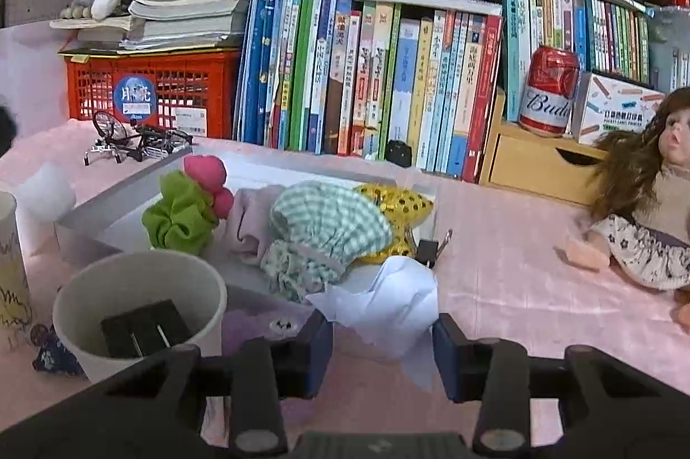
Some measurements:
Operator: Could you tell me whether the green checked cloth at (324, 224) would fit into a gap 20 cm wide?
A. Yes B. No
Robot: A.
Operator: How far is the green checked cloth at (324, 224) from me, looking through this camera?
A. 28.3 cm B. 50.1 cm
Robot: A.
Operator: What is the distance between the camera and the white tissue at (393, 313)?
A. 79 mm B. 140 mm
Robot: B.
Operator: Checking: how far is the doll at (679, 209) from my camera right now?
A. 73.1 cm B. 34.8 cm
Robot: B.
